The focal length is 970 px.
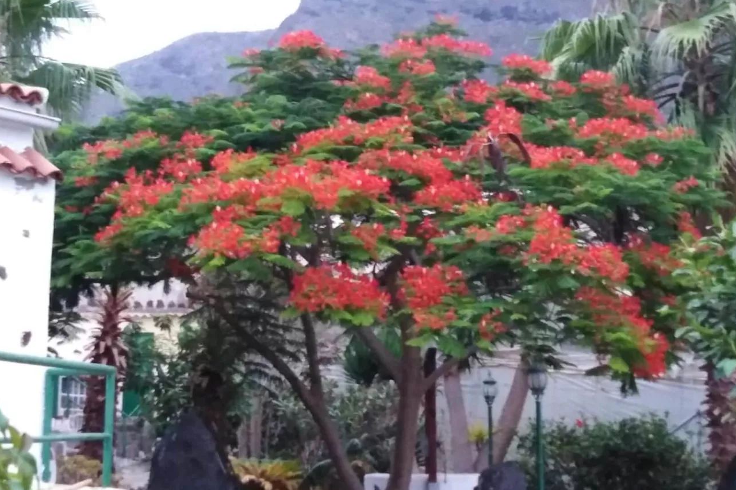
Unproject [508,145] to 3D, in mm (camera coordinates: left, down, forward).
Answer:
(-1259, -900, 8750)

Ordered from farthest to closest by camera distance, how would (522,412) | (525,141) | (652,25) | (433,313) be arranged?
(522,412)
(652,25)
(525,141)
(433,313)

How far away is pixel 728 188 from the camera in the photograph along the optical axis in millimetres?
10086

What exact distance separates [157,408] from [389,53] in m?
7.75

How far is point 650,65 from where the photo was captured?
1061 centimetres

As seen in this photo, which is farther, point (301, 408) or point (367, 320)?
point (301, 408)

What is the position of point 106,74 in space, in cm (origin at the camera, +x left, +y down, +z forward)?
(321, -210, 1202)

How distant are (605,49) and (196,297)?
539cm

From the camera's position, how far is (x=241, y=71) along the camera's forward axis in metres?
11.1

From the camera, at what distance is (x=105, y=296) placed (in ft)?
41.6

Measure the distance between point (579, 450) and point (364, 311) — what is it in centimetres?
831

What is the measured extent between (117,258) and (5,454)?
628cm

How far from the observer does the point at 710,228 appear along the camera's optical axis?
25.5ft

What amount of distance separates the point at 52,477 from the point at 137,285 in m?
5.10

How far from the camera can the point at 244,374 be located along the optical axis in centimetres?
1374

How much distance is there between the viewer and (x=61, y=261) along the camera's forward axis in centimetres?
941

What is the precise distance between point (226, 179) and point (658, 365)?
3.85 metres

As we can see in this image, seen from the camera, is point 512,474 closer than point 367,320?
No

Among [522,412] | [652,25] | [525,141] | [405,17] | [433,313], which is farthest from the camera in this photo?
[405,17]

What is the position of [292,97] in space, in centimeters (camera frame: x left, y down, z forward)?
(77, -152, 1003)

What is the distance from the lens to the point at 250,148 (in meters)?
9.21

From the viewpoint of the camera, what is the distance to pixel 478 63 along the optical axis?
1025cm

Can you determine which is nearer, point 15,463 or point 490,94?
point 15,463
